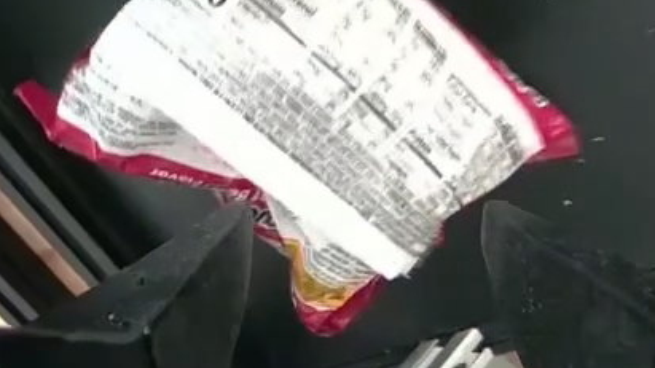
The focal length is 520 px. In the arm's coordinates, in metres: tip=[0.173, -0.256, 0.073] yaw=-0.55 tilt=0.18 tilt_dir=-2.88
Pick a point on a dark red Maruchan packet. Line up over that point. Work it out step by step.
Dark red Maruchan packet: pixel (316, 94)
Where the gripper would land: (370, 209)
Gap right in the image ≈ -0.013 m
Gap up in the image ≈ 0.025 m
Image right, in the arm's axes = (cos(yaw), sin(yaw)) = (cos(-0.55), sin(-0.55)) = (0.853, -0.523)
Image up, in the arm's axes = (-sin(yaw), cos(yaw)) = (0.523, 0.853)
Move = gap right × image right + gap up × image up = -0.013 × (0.853, -0.523) + 0.025 × (0.523, 0.853) = (0.002, 0.028) m
Goal = tip + move = (0.173, -0.256) + (0.002, 0.028) = (0.175, -0.228) m
Length of the move = √(0.002² + 0.028²) = 0.028 m
Lined up before the move (within 0.02 m)? 0.028 ≥ 0.02, so no
